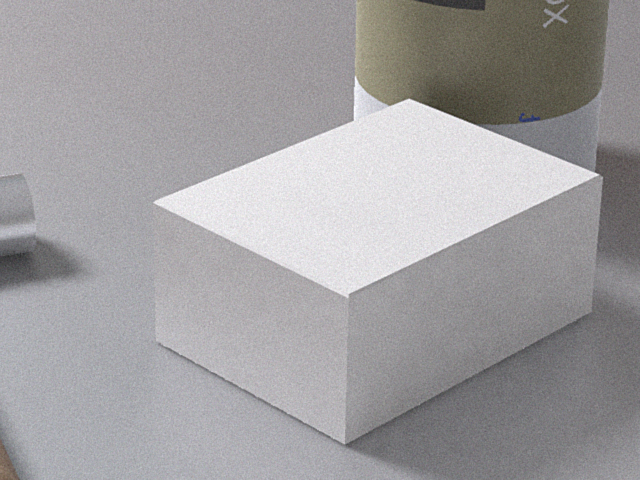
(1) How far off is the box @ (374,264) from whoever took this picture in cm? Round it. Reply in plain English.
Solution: 61 cm from the camera.
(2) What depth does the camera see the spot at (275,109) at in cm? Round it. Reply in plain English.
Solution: Approximately 83 cm.
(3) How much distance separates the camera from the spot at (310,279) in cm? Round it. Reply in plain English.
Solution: Its depth is about 61 cm.
